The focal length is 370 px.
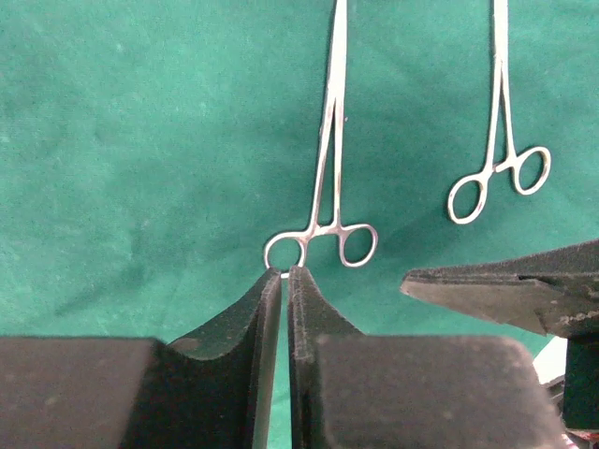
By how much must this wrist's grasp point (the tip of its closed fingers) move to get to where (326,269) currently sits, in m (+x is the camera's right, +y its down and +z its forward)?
(0.019, 0.003, 0.045)

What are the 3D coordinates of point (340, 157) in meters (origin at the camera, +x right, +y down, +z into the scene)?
(0.017, -0.032, 0.165)

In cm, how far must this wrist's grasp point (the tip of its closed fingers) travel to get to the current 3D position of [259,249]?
3.1

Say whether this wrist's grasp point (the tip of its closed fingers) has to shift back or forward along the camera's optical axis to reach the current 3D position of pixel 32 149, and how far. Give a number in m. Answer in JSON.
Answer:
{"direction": "back", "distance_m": 0.022}

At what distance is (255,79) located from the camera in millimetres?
139

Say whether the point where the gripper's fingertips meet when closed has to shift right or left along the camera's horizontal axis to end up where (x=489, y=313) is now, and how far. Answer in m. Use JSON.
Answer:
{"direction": "right", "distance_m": 0.090}

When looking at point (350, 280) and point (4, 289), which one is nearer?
point (4, 289)

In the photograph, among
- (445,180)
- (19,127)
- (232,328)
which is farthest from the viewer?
(445,180)

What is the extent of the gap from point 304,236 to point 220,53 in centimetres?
8.7

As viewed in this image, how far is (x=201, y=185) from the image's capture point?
0.498ft

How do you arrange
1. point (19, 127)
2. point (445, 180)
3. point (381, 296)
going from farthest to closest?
point (381, 296)
point (445, 180)
point (19, 127)

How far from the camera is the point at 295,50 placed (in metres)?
0.14

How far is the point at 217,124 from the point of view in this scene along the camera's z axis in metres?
0.14

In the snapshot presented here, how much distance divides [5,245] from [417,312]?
0.21m

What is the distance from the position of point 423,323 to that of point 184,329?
0.15 m

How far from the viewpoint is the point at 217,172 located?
151 mm

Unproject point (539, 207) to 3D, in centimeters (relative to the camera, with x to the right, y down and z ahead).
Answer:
(14.4, -1.4, 22.2)

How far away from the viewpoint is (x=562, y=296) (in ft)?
0.43

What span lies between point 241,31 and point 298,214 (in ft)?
0.26

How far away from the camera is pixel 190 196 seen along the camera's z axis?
153mm

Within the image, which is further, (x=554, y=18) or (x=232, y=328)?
(x=554, y=18)

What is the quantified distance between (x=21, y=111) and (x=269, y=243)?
0.10m

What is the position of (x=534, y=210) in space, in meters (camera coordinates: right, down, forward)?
(0.142, -0.011, 0.222)

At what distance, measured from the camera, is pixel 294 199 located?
16.8 centimetres

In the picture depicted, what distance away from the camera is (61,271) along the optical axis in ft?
0.49

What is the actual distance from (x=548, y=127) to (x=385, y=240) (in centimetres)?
10.7

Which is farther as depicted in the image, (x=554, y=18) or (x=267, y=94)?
(x=554, y=18)
